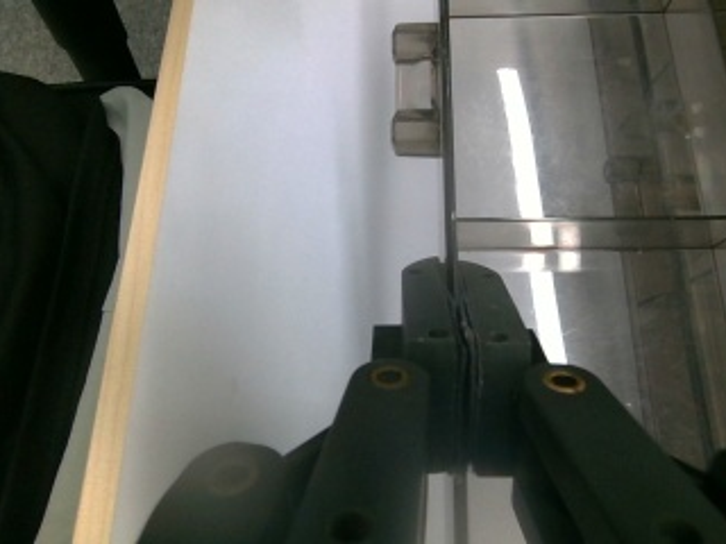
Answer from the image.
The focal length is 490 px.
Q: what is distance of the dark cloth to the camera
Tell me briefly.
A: The camera is 28.4 centimeters from the dark cloth.
